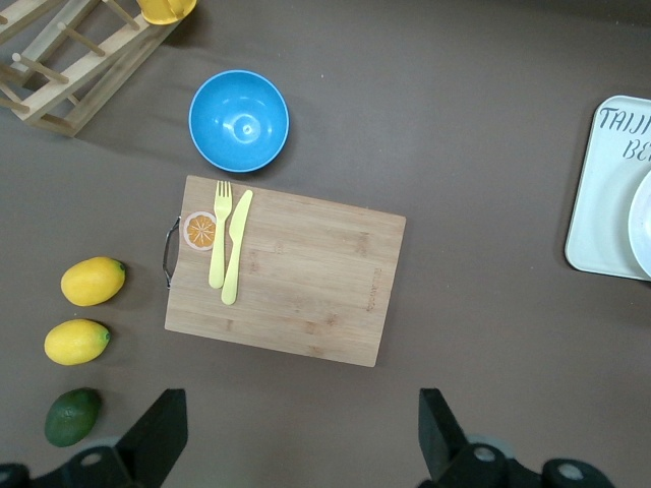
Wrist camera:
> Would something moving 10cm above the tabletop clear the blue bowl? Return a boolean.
true
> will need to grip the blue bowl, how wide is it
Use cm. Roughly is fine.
14cm
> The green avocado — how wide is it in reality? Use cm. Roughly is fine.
7cm
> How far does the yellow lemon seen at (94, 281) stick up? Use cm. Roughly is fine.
6cm
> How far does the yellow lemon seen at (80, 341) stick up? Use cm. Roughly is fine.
6cm
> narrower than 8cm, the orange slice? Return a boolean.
true
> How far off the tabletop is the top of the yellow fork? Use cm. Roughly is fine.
2cm
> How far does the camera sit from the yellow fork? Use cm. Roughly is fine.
58cm
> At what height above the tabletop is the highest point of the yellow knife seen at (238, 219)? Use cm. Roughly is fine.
2cm
